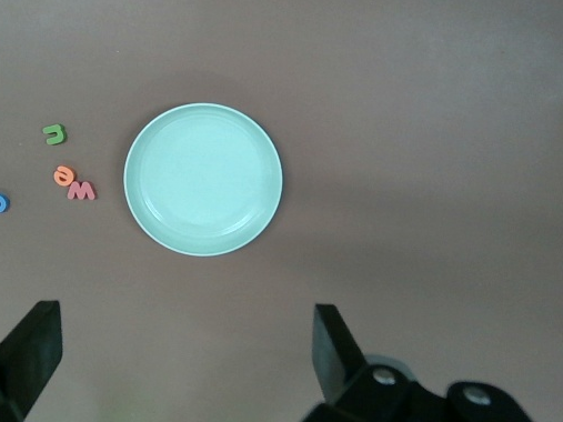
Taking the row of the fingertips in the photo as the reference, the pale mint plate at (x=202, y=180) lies above it.
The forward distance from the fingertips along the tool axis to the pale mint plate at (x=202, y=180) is 16 inches.
